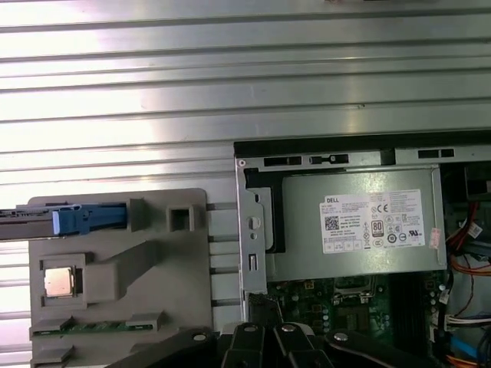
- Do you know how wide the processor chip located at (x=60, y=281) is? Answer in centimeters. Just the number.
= 3.3
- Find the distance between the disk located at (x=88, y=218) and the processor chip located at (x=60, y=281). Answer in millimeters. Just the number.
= 156
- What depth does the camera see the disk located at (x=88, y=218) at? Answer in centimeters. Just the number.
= 25.1
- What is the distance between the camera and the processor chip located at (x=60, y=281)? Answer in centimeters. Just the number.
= 35.1
